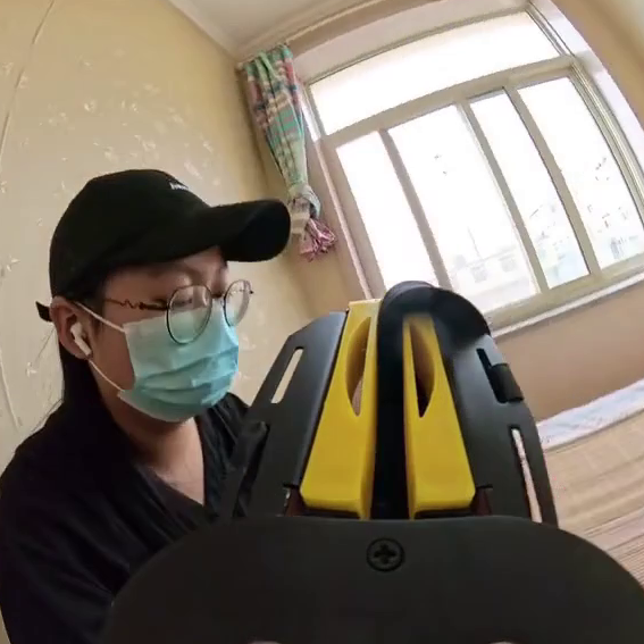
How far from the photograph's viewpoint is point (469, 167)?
4.367 feet

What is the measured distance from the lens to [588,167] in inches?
43.02

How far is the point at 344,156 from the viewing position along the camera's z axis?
1.574 meters

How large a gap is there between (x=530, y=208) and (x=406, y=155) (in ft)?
2.258

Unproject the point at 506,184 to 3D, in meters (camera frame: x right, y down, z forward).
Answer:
(0.867, -0.671, 1.267)

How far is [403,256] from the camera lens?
1468mm

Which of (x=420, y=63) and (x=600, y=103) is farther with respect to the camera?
(x=420, y=63)

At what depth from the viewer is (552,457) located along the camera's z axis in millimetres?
672

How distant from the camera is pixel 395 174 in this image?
1469 millimetres

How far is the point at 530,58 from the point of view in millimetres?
1132

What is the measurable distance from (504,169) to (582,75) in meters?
0.816

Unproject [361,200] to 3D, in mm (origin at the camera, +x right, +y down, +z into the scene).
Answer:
(190, -621, 1544)

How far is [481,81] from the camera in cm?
125.7

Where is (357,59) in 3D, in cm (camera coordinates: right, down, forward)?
(13.9, -155.0, 149.6)

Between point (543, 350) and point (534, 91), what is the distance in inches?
54.44

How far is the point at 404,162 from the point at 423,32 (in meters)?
0.906

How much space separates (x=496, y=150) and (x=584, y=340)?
3.320ft

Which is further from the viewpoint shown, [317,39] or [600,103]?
[317,39]

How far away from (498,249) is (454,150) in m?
0.556

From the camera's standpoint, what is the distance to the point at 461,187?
53.27 inches
